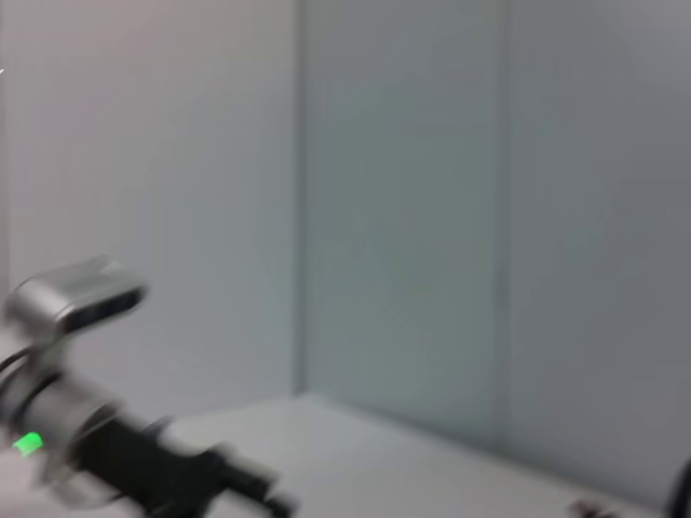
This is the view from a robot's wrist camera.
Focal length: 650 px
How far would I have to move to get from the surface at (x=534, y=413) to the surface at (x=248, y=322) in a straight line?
44cm
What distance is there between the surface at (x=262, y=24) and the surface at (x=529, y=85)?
45cm
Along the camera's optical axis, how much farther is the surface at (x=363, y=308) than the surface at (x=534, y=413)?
17cm
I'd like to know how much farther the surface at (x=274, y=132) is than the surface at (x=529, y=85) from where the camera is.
25cm
